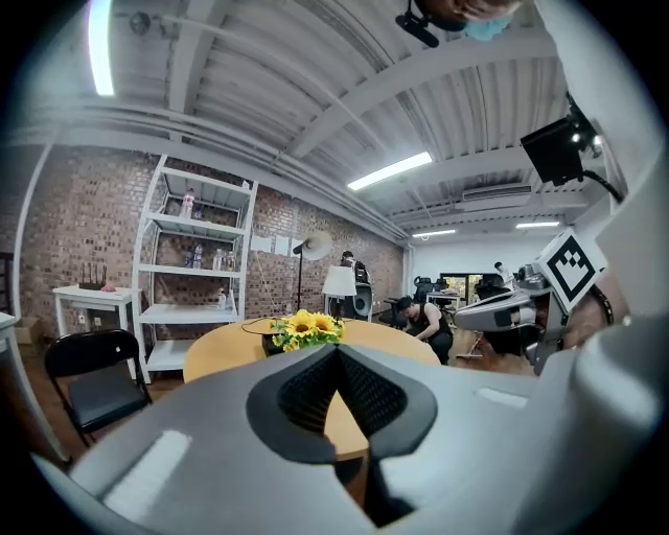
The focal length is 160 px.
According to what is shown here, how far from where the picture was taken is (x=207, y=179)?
1.09 m

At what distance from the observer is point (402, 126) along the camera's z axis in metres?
1.53

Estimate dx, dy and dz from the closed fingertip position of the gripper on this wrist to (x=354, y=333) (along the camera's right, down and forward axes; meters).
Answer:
(0.100, 0.295, 0.670)

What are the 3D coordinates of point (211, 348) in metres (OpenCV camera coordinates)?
(-0.447, 0.299, 0.453)

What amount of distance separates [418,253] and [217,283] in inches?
225.91

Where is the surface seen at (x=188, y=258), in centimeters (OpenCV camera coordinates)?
(-153.8, -8.9, 131.9)

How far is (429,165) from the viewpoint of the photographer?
205.7 centimetres

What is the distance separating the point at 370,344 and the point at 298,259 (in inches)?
82.26

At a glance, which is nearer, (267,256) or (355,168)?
(267,256)

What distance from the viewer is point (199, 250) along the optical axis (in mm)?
1140

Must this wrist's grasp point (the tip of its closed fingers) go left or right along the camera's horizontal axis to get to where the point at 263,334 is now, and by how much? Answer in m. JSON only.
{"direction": "left", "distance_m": 0.281}

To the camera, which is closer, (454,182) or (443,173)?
(443,173)

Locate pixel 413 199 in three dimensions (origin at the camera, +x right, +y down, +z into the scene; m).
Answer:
(1.826, -1.571, 3.249)

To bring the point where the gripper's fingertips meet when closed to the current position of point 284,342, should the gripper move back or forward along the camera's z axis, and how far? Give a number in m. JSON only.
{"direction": "forward", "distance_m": 0.317}

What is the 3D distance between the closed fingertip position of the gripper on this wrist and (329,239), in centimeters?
61.4

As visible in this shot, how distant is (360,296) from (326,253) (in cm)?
159.6

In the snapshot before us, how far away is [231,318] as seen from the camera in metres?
1.26

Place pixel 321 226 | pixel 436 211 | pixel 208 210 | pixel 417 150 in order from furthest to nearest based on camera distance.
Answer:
1. pixel 436 211
2. pixel 321 226
3. pixel 417 150
4. pixel 208 210

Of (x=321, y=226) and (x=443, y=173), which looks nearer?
(x=443, y=173)

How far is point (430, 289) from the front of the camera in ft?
13.52

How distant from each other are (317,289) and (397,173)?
88.80 inches

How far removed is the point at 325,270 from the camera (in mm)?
2965

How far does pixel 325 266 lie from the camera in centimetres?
296.7

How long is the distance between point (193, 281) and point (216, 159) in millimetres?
1622

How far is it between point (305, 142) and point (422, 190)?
8.375 feet

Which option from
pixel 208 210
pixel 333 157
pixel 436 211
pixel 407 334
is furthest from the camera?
pixel 436 211

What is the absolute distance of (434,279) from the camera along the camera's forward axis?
4820 millimetres
